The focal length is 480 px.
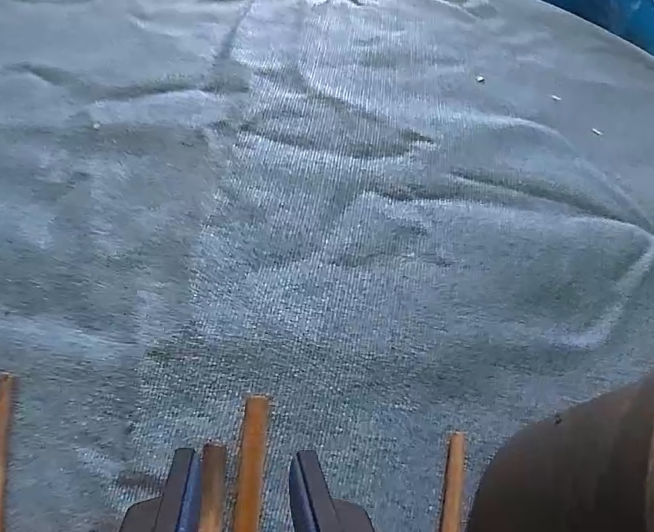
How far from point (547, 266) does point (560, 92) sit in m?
0.13

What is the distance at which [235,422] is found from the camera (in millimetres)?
146

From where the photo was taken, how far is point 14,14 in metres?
0.25

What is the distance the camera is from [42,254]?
0.544 feet

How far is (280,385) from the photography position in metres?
0.15

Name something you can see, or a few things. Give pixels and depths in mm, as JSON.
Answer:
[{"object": "dark round holder", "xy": [595, 501], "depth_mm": 79}]

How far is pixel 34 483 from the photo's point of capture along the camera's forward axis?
0.413 feet

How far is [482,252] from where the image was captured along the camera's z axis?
186 mm

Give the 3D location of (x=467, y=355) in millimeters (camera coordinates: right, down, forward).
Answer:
(52, 31, 166)

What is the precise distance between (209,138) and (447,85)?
12.6 cm

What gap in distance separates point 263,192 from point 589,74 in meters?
0.24

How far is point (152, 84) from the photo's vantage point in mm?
214

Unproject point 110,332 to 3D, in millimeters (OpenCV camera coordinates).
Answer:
(-77, 23, 155)

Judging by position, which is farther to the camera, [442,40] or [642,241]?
[442,40]

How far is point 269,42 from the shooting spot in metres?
0.23

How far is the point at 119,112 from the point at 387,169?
0.13 m

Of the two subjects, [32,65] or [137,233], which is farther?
[32,65]

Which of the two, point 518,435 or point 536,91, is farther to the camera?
point 536,91
